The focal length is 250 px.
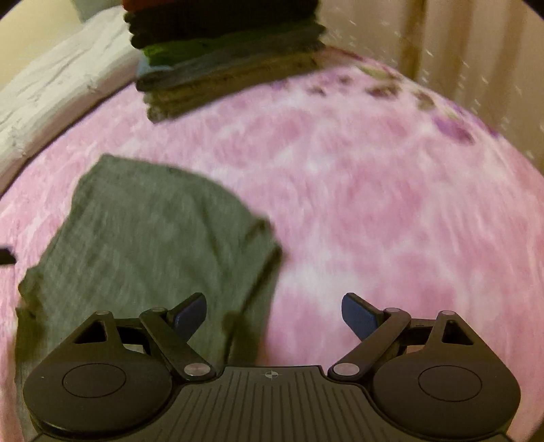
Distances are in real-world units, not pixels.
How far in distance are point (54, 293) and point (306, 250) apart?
1.086ft

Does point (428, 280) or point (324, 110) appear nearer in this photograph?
point (428, 280)

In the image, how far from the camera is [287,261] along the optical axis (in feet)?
0.70

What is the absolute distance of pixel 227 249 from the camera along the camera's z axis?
21.6 cm

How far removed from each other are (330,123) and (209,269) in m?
0.22

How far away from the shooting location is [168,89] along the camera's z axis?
0.33 meters

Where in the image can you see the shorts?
(143,245)

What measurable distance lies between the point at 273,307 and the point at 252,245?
5.4 cm

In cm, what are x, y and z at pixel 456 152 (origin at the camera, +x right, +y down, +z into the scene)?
(21.5, -9.5, 22.8)

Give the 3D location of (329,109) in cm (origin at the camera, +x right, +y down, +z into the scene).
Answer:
(7.5, -16.1, 29.8)

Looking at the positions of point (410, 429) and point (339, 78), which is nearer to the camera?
point (410, 429)

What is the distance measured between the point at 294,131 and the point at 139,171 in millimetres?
214

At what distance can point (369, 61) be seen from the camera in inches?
14.05

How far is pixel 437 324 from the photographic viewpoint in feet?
0.24

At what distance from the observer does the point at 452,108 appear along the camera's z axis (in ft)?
0.88

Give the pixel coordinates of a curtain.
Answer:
[476,44]

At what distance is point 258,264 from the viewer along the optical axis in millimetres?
204

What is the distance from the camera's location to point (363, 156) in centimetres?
24.8

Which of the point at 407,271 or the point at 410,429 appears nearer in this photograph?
the point at 410,429
